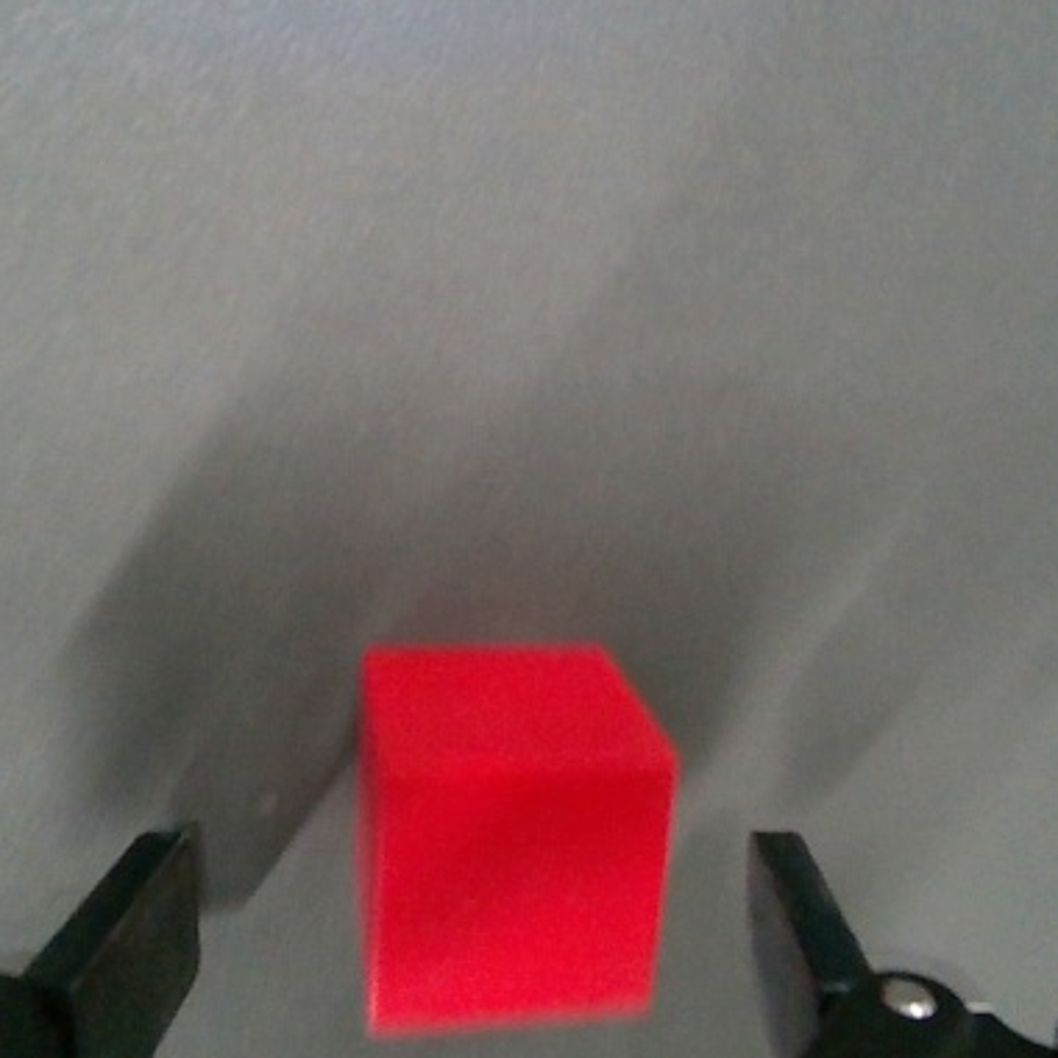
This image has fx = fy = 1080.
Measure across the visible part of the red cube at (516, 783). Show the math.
Real size ≈ 4.9 cm
Edges: (516, 647), (516, 1023)
Size in the image = 1023 - 647 = 376 px
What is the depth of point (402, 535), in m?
0.151
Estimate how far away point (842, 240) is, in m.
0.153
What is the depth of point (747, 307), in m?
0.153
